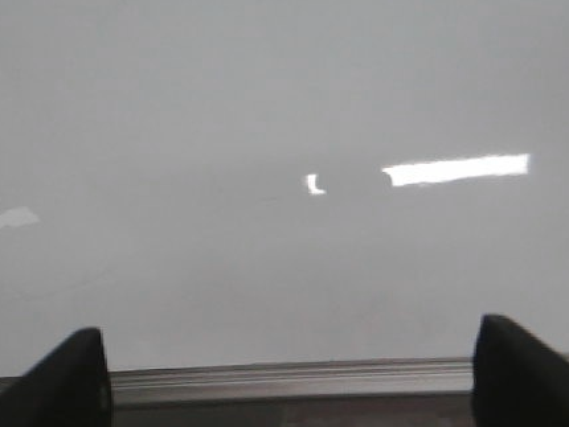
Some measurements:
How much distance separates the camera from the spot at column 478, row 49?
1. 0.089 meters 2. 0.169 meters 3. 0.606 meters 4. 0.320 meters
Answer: 4
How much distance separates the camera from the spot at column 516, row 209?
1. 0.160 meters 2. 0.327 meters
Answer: 2
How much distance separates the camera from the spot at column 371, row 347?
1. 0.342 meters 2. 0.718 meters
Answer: 1
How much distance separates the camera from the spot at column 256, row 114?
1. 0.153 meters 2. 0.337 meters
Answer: 2
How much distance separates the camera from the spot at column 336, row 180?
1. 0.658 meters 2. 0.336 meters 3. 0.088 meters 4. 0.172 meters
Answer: 2
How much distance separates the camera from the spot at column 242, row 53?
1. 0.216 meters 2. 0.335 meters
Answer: 2
